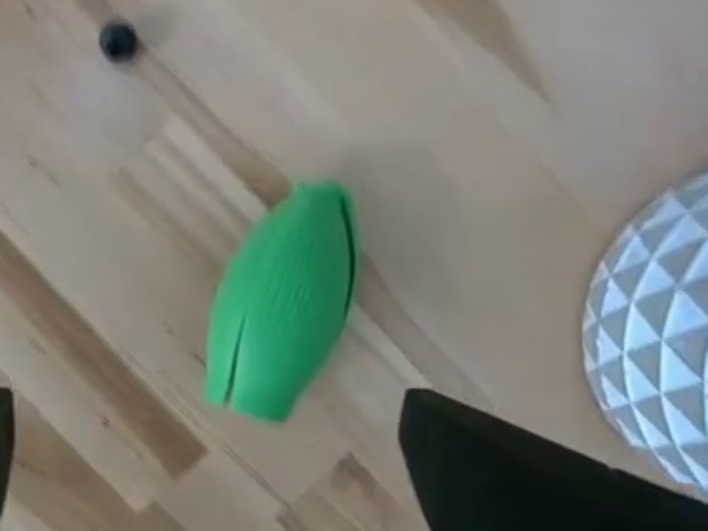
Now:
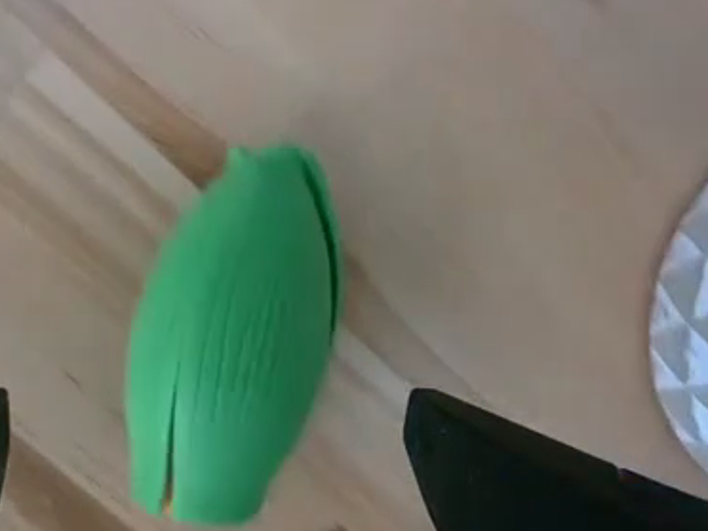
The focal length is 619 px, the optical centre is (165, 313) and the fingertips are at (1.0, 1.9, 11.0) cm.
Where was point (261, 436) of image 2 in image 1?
[295, 362]
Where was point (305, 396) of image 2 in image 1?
[324, 338]
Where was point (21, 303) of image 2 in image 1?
[142, 277]
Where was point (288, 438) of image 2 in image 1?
[313, 367]
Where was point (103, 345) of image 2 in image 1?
[193, 310]
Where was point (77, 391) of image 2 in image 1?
[171, 339]
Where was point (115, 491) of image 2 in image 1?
[190, 413]
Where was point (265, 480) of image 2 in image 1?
[296, 393]
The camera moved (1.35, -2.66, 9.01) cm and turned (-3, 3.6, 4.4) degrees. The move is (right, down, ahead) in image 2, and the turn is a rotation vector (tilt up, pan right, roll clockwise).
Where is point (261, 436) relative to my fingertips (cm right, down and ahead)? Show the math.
Same point in image 1: (295, 362)
Lens distortion: small
Corrected for the turn = (295, 362) rotated by (3, -3.6, -4.4) degrees = (257, 321)
Shift in y = 321 − 436 = -115 px
Pixels from centre = 321 − 313 = 8 px
Depth = (focal length × move down − pixels from centre × move ahead) ÷ shift = (619 × (-2.66) − 8 × 9.01) ÷ (-115) = (-1646.54 − 72.08) ÷ (-115) = -1718.62 ÷ (-115) = 14.9 cm
Right of the camera = (x − centre x) × depth ÷ focal length = (261 − 165) × 14.9 ÷ 619 = 2.3 cm
Down from the camera = (y − centre y) × depth ÷ focal length = (436 − 313) × 14.9 ÷ 619 = 3.0 cm
Offset = (right, down, depth) − fingertips = (2.3, 3.0, 14.9) − (1.0, 1.9, 11.0) = (1.3, 1.1, 3.9) cm
Between the fingers? no
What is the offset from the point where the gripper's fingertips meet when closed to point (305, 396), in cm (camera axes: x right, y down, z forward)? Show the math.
Same point in image 1: (324, 338)
Lens distortion: small
Corrected for the turn = (324, 338) rotated by (3, -3.6, -4.4) degrees = (283, 295)
Shift in y = 295 − 396 = -101 px
Pixels from centre = 295 − 313 = -18 px
Depth = (focal length × move down − pixels from centre × move ahead) ÷ shift = (619 × (-2.66) − (-18) × 9.01) ÷ (-101) = (-1646.54 − (-162.18)) ÷ (-101) = -1484.36 ÷ (-101) = 14.7 cm
Right of the camera = (x − centre x) × depth ÷ focal length = (305 − 165) × 14.7 ÷ 619 = 3.3 cm
Down from the camera = (y − centre y) × depth ÷ focal length = (396 − 313) × 14.7 ÷ 619 = 2.0 cm
Offset = (right, down, depth) − fingertips = (3.3, 2.0, 14.7) − (1.0, 1.9, 11.0) = (2.3, 0.1, 3.7) cm
Between the fingers? no
